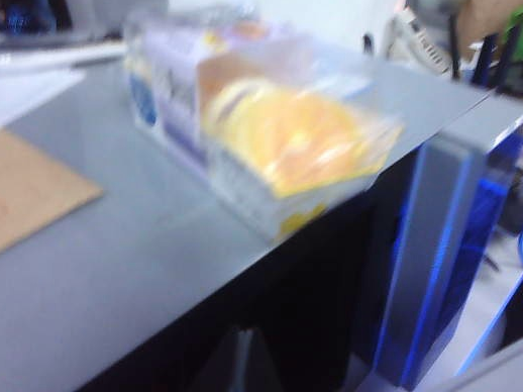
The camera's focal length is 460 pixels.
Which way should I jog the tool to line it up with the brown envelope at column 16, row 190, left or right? left
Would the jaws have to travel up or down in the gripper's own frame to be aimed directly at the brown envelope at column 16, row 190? Down.
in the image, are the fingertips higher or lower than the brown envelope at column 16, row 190 Lower.
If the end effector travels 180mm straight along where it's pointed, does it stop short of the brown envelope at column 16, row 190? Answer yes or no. No.
